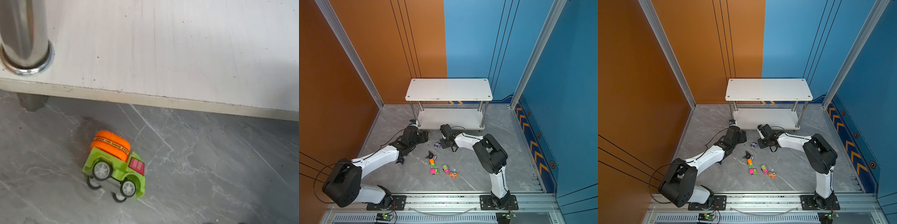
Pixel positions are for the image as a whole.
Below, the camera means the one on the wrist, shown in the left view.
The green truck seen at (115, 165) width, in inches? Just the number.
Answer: 1.8
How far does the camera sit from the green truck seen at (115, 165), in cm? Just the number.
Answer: 19.1
